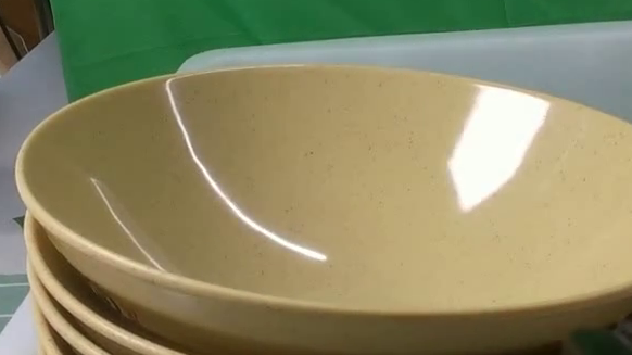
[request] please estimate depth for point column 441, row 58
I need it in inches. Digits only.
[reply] 25.1
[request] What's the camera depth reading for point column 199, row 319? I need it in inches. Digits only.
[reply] 9.5
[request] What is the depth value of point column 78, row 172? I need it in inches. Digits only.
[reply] 13.0
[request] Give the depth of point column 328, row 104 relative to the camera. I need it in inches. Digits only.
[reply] 16.0
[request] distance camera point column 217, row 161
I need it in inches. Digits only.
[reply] 15.2
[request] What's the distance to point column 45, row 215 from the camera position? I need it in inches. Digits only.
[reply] 10.5
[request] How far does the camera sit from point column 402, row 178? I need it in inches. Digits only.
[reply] 15.4
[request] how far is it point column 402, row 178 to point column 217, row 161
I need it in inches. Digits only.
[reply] 2.9
